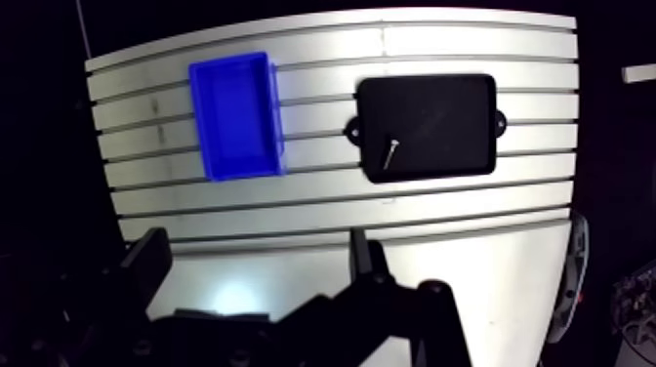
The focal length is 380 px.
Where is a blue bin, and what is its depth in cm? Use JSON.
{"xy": [233, 80], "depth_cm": 50.4}
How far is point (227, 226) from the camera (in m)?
0.581
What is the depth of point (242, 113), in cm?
52.0
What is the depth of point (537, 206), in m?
0.562
